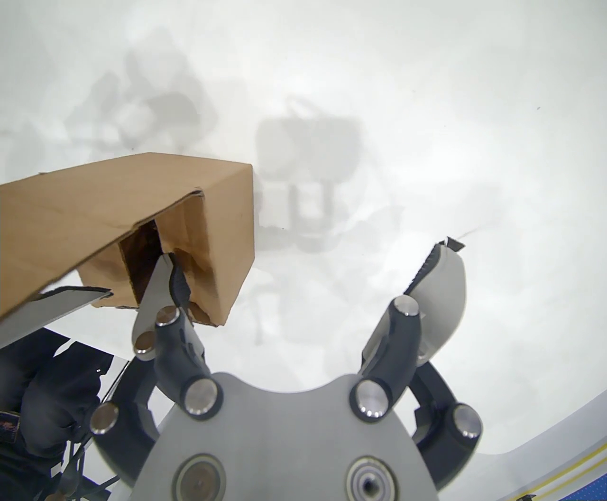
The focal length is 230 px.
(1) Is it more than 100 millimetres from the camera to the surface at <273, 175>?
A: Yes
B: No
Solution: A
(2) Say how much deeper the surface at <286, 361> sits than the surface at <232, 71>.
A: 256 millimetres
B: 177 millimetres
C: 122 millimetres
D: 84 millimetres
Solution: C
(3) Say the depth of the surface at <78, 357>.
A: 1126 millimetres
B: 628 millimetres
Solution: B
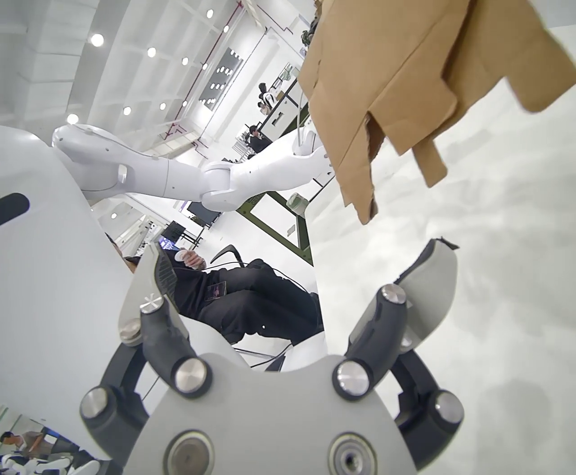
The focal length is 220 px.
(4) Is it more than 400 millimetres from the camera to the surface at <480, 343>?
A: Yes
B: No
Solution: B
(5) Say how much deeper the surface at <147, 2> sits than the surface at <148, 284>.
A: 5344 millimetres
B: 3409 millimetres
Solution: B
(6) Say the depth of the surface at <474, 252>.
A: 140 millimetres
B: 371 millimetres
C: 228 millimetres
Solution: C
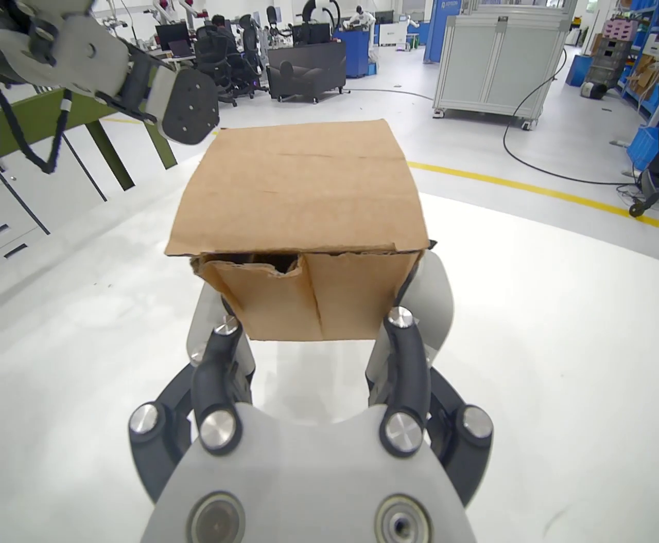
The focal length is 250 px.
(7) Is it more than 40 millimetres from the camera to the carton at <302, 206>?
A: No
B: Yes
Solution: B
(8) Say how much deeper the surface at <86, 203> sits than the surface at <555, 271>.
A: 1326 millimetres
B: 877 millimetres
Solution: A
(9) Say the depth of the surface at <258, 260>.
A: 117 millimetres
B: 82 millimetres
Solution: B
